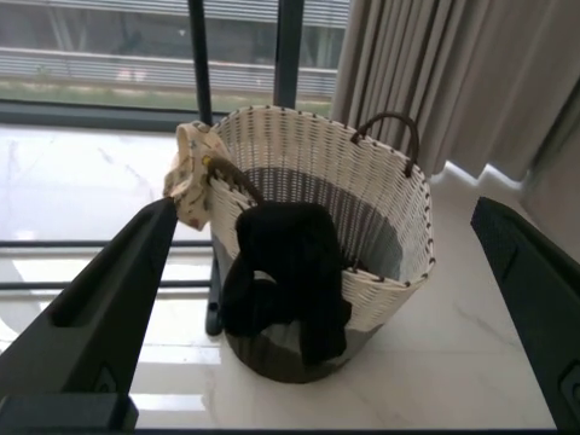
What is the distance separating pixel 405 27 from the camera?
3.665 ft

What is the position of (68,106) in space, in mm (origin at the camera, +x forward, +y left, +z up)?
(1481, 843, 420)

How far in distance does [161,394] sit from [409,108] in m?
1.086

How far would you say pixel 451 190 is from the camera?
1.400 meters

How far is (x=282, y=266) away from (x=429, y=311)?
2.168 feet

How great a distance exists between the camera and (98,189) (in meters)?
1.257

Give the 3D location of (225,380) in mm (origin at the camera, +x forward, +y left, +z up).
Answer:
(849, 140, -354)

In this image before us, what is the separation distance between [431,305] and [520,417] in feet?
1.016

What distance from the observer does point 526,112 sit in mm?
1325

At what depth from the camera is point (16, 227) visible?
1.108 metres

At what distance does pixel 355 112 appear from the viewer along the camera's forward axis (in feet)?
4.185

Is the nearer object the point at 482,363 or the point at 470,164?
the point at 482,363

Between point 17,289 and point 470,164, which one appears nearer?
point 17,289

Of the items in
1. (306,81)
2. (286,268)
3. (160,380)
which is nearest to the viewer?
(286,268)

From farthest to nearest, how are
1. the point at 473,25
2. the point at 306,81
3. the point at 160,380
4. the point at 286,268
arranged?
the point at 306,81 → the point at 473,25 → the point at 160,380 → the point at 286,268

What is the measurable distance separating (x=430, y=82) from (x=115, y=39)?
1071 mm

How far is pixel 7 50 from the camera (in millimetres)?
1359

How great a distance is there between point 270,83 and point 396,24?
52.0cm

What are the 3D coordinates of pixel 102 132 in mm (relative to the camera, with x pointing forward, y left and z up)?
(1483, 713, 324)

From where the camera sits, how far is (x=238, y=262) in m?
0.540

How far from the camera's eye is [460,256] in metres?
1.171

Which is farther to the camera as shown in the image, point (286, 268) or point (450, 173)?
point (450, 173)

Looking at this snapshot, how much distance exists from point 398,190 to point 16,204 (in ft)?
3.668
